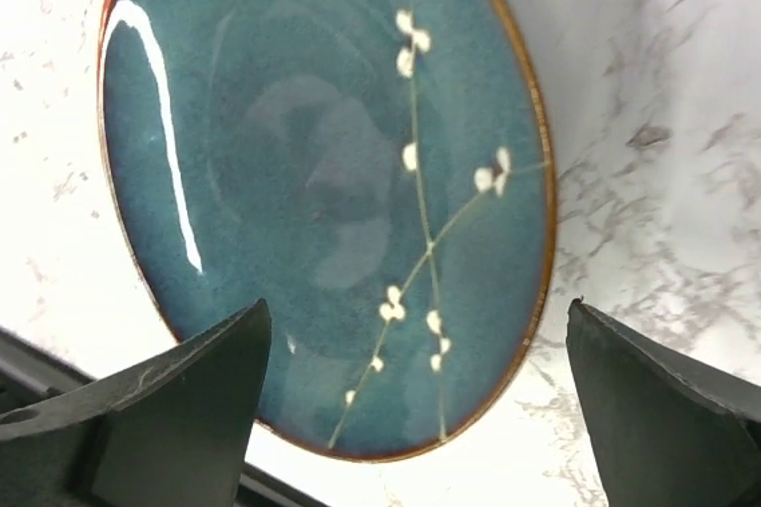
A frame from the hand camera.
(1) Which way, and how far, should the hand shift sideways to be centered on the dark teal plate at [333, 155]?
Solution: left: 34 mm
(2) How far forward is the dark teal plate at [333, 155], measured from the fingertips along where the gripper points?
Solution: 81 mm
